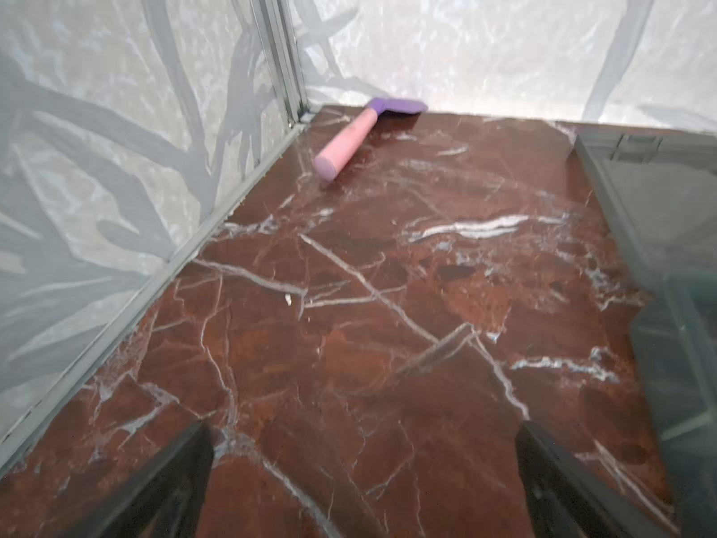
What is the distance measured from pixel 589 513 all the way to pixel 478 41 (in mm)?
414

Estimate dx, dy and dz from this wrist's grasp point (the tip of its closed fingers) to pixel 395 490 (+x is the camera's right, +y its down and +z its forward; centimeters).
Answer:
(1.5, 4.7, 4.8)

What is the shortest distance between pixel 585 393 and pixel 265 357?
18.3 cm

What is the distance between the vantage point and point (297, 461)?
15.4 cm

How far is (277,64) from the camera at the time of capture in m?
0.418

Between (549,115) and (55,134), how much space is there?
484 millimetres

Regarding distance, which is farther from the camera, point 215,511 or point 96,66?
point 96,66

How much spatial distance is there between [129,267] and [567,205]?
0.397 meters

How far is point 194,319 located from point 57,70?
0.194 meters

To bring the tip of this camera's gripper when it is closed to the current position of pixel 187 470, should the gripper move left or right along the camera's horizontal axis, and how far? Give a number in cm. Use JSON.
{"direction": "left", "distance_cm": 4.7}

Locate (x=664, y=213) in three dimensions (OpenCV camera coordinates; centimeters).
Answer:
(24.2, -4.1, 23.0)

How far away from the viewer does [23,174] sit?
0.216m

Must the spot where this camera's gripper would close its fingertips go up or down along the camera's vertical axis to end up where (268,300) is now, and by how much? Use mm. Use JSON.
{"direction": "up", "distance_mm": 29}

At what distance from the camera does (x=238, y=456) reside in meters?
0.159

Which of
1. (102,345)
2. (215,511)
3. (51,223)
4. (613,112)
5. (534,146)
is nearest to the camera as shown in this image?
(215,511)

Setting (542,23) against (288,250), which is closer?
(288,250)

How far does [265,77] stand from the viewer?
1.372ft

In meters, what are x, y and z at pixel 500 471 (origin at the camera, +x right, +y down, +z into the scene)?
(0.068, 0.090, 0.142)

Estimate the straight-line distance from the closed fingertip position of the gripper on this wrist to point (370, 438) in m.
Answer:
0.070

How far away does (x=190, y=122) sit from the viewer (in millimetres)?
325

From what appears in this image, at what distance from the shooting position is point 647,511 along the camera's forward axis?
126 millimetres

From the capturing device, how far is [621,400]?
0.506 feet

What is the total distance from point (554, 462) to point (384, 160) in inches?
11.27

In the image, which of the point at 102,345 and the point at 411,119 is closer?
the point at 102,345

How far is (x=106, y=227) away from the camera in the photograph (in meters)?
0.268

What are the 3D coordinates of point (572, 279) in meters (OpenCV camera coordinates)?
(0.147, 0.007, 0.203)

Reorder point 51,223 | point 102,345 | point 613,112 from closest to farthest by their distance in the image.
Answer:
point 51,223, point 102,345, point 613,112
